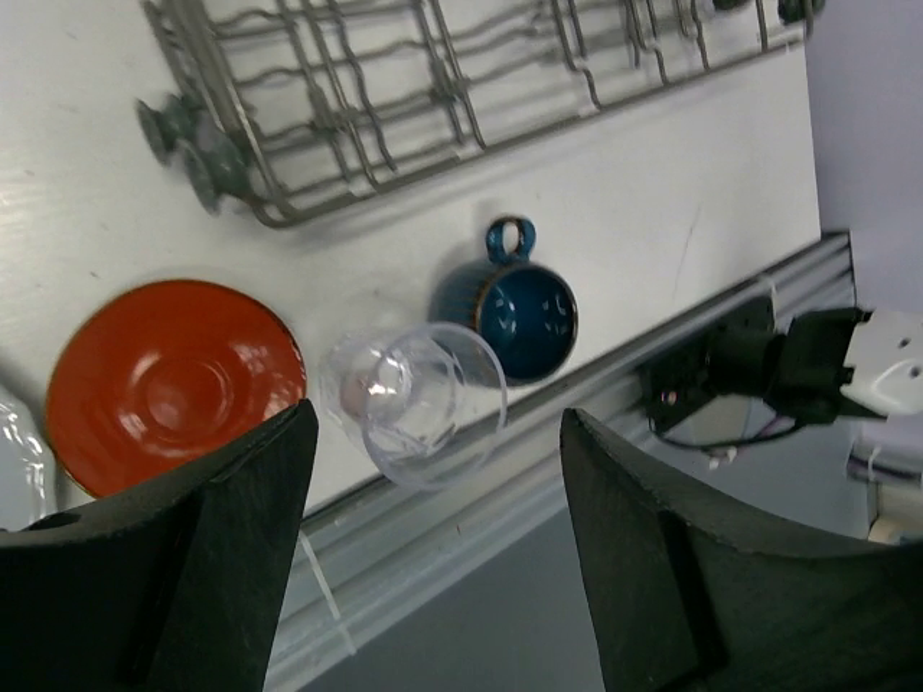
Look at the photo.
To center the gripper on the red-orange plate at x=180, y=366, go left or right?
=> Left, judging by the image.
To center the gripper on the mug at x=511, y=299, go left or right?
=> Right, judging by the image.
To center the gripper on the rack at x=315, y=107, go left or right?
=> Left, judging by the image.
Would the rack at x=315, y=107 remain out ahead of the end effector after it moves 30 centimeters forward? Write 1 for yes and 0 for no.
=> 0
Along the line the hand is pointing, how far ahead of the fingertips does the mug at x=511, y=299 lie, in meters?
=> Looks like 0.185 meters.
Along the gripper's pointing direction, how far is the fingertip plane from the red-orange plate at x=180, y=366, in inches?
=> The red-orange plate at x=180, y=366: 3.6 inches.
